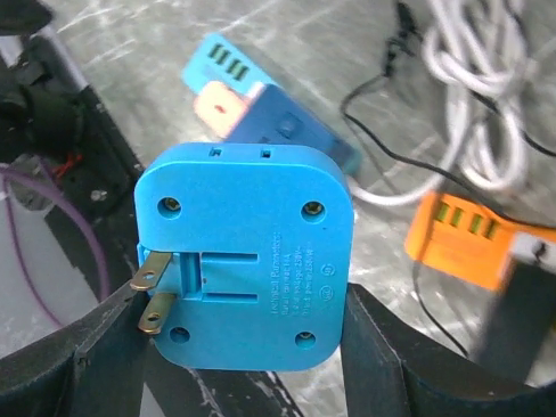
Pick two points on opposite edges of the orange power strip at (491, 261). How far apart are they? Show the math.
Physical span ~ 4.4 cm
Edges: (483, 286), (505, 220)
Apparent span = sqrt((505 - 483)**2 + (286 - 220)**2) = 70 px
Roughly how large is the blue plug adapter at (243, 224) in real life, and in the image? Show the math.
Physical span ~ 6.4 cm
Edges: (238, 370), (246, 145)
Apparent span = sqrt((246 - 238)**2 + (370 - 145)**2) = 225 px
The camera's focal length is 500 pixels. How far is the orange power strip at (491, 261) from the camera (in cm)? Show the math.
Depth = focal length * physical span / apparent span = 500 * 4.4 / 70 = 31.4 cm
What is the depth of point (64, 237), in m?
0.500
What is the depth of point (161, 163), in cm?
12.1
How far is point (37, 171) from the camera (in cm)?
49.0
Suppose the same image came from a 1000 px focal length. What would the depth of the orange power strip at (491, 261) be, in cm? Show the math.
Depth = focal length * physical span / apparent span = 1000 * 4.4 / 70 = 62.9 cm
